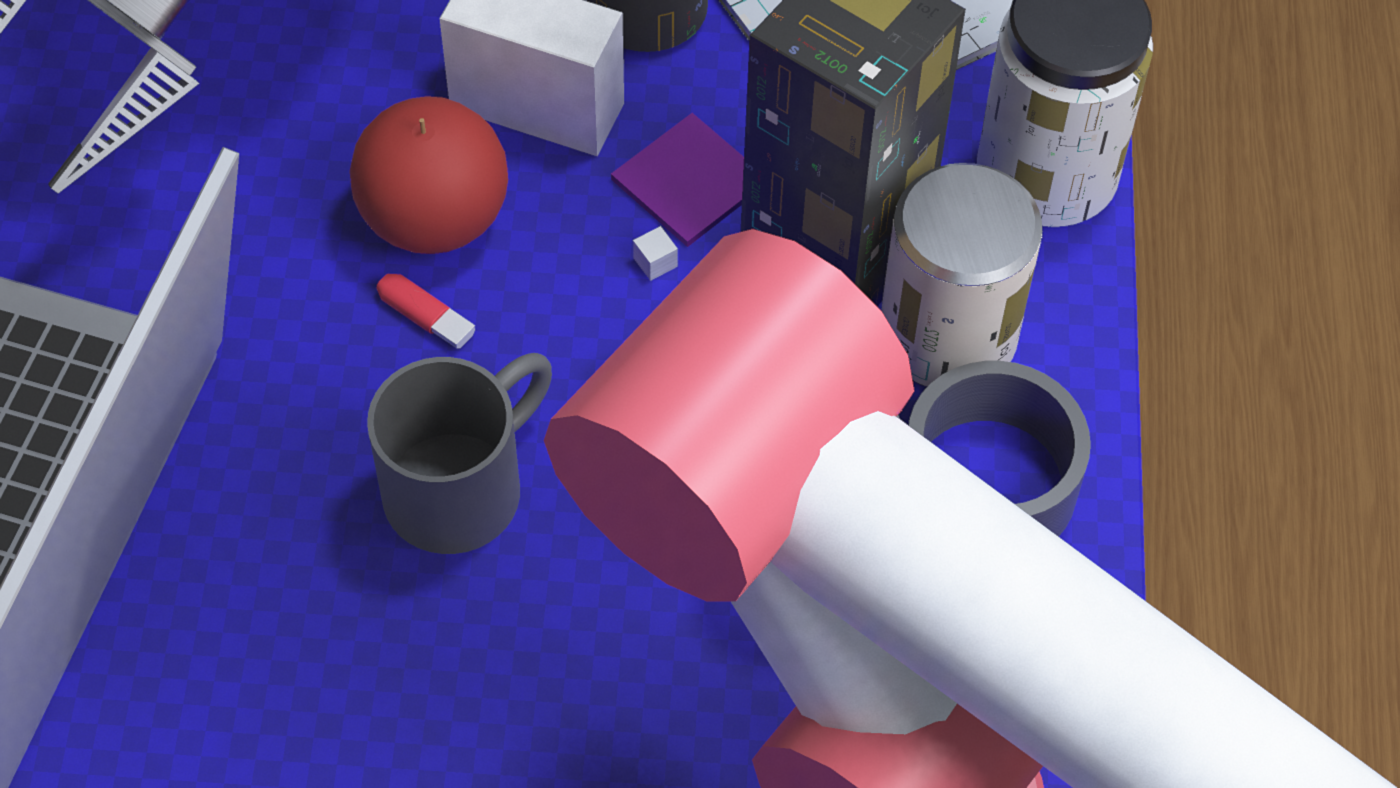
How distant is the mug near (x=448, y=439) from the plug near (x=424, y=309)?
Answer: ~0.08m
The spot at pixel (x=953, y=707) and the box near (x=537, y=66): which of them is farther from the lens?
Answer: the box near (x=537, y=66)
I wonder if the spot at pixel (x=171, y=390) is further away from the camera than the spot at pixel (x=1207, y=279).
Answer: no
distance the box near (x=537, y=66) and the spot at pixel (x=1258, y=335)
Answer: ~0.95m
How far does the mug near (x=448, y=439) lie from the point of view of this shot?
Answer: ~1.32m
